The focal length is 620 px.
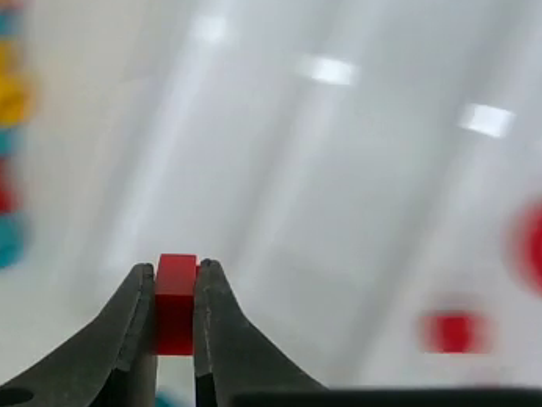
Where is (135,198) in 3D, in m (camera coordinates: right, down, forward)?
(-0.080, -0.003, 0.361)

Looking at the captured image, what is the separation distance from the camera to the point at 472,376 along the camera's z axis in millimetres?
290

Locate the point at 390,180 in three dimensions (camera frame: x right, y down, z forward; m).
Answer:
(0.056, -0.011, 0.304)

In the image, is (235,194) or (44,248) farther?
(44,248)

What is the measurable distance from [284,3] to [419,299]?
0.164 m

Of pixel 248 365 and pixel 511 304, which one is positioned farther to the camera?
pixel 511 304

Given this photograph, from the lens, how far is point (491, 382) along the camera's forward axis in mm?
287

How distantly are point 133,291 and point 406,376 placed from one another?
8.34 inches

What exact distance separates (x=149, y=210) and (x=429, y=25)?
0.179 metres

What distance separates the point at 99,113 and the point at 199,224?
102 millimetres

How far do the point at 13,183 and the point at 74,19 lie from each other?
11.9cm

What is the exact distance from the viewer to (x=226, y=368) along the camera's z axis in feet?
0.273

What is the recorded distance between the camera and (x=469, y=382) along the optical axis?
29.0 centimetres

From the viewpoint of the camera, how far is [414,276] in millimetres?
300

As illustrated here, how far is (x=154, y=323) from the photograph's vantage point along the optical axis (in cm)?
10.2

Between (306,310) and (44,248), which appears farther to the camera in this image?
(44,248)

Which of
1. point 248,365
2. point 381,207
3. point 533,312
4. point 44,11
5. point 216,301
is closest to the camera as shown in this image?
point 248,365

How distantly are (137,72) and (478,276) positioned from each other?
0.220 meters

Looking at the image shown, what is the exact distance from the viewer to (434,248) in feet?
0.971

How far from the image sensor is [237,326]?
0.334ft

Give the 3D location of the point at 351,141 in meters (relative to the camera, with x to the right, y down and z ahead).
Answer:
(0.039, -0.030, 0.311)

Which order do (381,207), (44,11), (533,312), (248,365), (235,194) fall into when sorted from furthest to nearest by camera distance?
1. (44,11)
2. (235,194)
3. (381,207)
4. (533,312)
5. (248,365)

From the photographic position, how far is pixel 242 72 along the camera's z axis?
33.4cm
